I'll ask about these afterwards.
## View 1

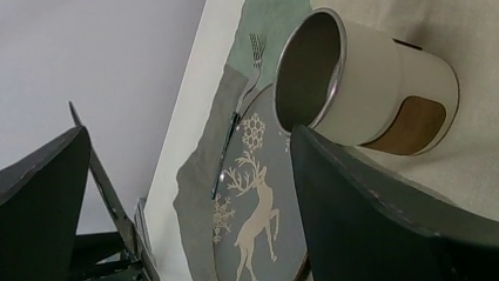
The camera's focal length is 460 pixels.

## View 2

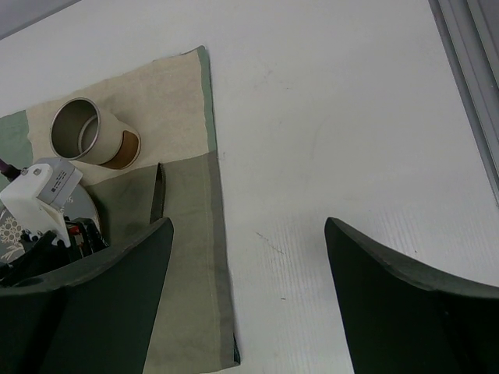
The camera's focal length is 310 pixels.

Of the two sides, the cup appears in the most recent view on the left.
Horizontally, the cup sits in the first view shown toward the right.
